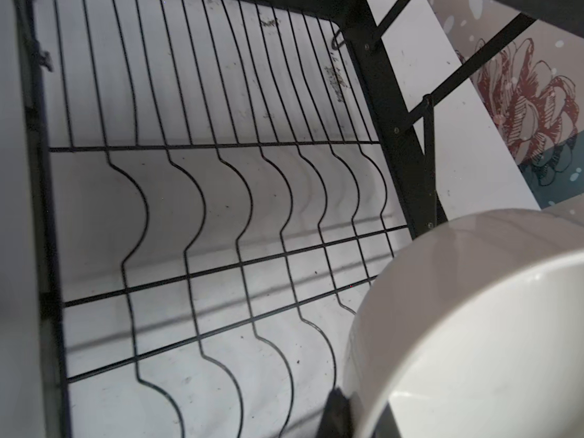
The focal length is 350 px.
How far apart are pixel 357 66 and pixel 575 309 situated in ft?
1.09

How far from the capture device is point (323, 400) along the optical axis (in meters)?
0.27

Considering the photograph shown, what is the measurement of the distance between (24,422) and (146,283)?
0.08 m

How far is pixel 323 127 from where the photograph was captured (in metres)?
0.34

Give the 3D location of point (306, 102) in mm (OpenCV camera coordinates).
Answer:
(16, -109, 349)

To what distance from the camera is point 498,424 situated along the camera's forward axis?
11.7 cm

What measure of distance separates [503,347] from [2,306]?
25.9 cm

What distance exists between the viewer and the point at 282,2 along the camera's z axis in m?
0.36

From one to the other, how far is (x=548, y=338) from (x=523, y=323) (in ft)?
0.04

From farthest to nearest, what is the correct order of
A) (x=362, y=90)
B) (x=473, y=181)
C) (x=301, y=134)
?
1. (x=473, y=181)
2. (x=362, y=90)
3. (x=301, y=134)

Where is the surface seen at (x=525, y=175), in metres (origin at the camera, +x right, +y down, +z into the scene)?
(0.423, -0.074, 0.573)

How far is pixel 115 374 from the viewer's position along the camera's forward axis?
235mm

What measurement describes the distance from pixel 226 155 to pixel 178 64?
0.268ft

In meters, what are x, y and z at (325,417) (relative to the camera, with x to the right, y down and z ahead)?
(0.008, 0.042, 0.082)

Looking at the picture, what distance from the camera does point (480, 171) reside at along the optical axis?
1.520 ft

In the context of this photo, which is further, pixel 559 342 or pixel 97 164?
pixel 97 164

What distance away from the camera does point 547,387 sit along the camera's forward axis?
11.3 cm

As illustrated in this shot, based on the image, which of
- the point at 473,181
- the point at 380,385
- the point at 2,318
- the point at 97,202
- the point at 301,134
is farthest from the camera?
the point at 473,181

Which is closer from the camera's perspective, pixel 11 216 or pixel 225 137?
pixel 11 216

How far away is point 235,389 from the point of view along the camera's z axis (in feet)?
0.83

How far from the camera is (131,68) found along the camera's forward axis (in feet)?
0.95

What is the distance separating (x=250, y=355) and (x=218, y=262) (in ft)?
0.21

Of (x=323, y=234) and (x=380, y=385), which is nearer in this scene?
(x=380, y=385)
